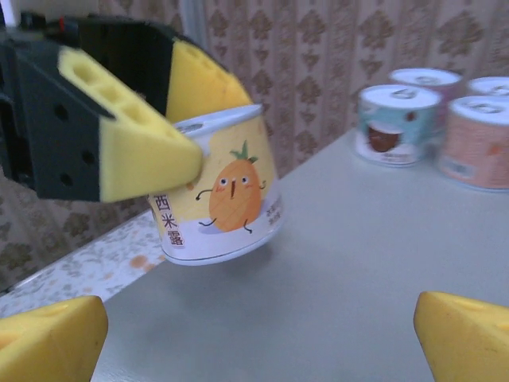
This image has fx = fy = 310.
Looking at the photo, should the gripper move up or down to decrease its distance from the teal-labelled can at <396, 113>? up
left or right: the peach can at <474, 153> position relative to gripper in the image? right
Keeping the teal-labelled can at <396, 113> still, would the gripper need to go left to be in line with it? no
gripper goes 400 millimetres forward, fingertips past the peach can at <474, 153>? yes
